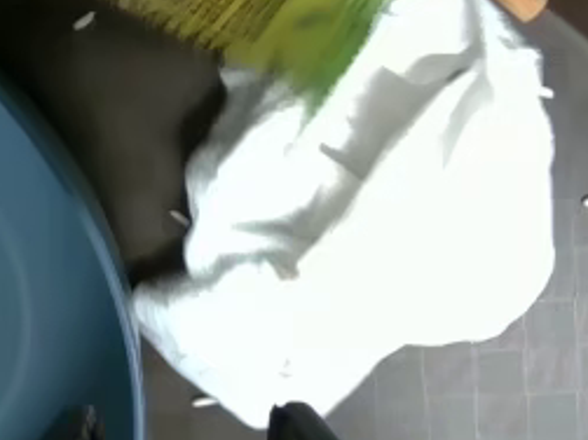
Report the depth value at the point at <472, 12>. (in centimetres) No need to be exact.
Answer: Depth: 17cm.
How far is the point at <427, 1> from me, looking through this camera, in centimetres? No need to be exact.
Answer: Maybe 17cm.
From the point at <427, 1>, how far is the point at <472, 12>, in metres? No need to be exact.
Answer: It's about 0.01m.
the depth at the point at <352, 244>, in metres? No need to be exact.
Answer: I'd estimate 0.19m.
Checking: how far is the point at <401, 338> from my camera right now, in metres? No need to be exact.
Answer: Roughly 0.20m from the viewpoint.
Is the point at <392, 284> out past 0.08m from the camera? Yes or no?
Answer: Yes
